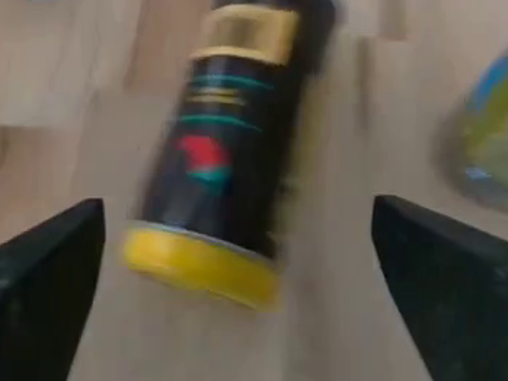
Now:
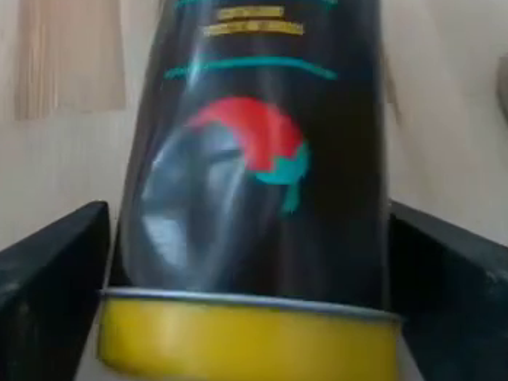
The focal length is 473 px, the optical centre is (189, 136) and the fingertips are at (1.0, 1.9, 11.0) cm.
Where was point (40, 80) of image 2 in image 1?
[143, 66]
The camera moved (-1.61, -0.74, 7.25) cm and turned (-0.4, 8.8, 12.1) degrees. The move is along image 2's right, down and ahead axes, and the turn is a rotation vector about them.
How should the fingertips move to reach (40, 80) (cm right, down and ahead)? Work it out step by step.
In image 1: (143, 66)
Lens distortion: small, but there's too little parallax to triangulate reliably
Depth ~ 13.3 cm
Right of the camera = (x - centre x) * depth / focal length = (40 - 189) * 13.3 / 473 = -4.2 cm
Down from the camera = (y - centre y) * depth / focal length = (80 - 136) * 13.3 / 473 = -1.6 cm
From the fingertips = (right, down, depth) - fingertips = (-4.2, -1.6, 13.3) - (1.0, 1.9, 11.0) = (-5.2, -3.5, 2.3) cm
Between the fingers? no
